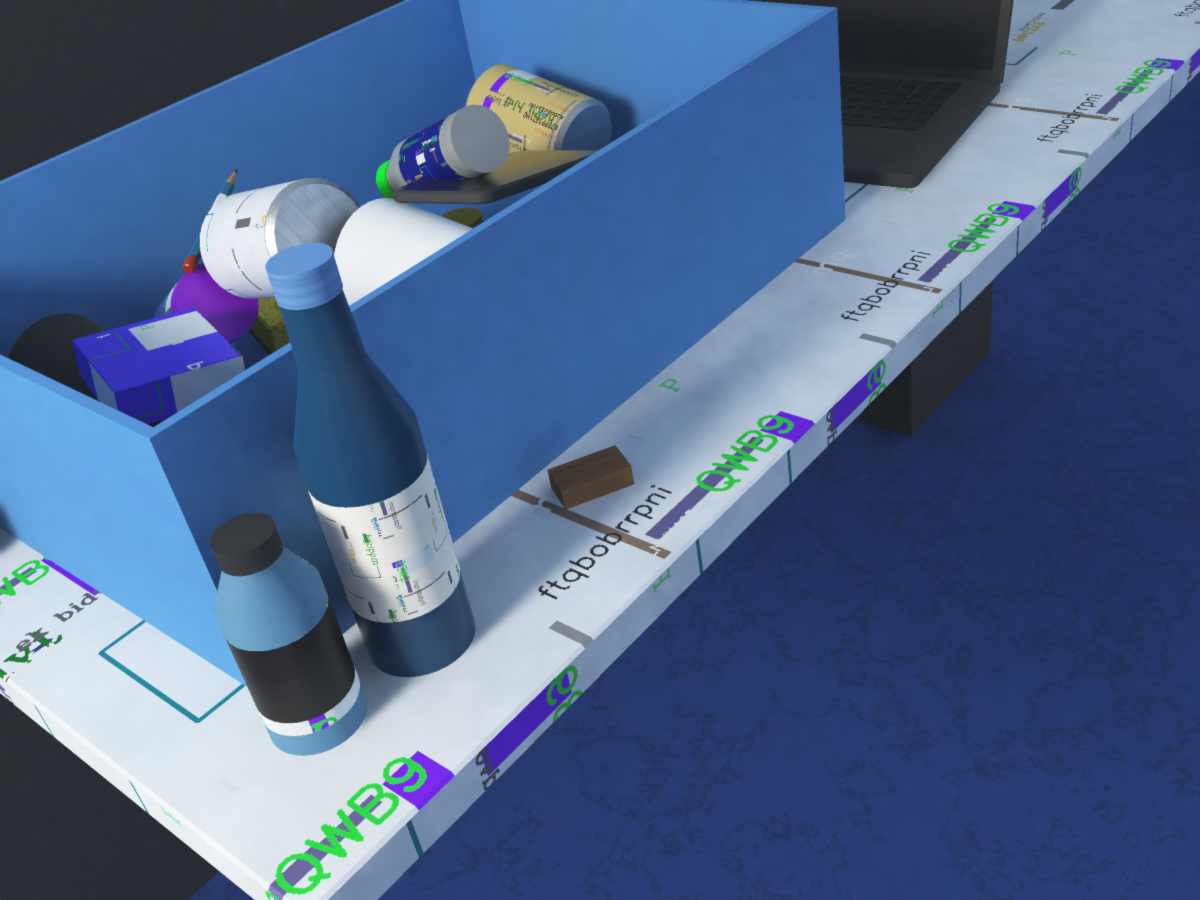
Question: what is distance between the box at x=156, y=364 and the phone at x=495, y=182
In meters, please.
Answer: 0.241 metres

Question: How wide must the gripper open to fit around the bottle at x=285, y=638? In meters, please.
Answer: 0.050 metres

